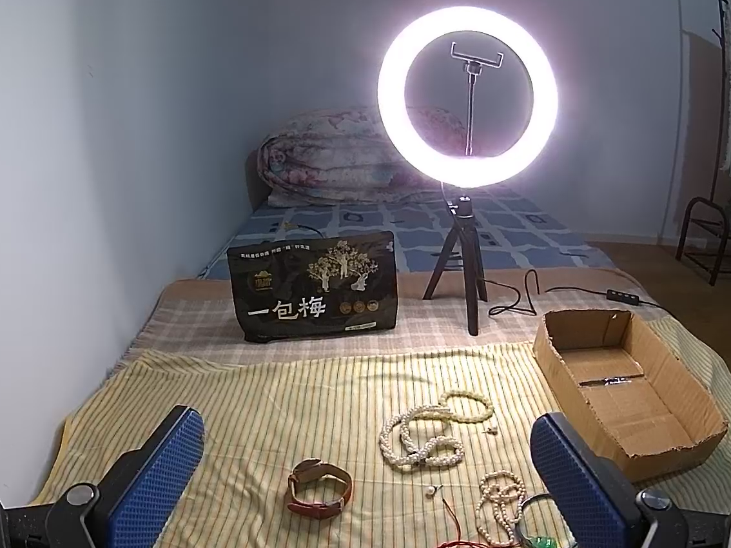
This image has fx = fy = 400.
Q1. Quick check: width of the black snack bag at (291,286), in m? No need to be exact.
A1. Approximately 0.14 m.

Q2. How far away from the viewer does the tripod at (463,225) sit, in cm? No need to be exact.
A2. Roughly 57 cm from the viewpoint.

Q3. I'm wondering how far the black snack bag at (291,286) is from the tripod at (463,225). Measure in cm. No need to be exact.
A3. Estimated: 27 cm.

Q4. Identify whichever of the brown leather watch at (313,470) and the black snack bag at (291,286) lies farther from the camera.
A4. Farther: the black snack bag

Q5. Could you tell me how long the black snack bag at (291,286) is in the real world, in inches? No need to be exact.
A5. 9 in, roughly.

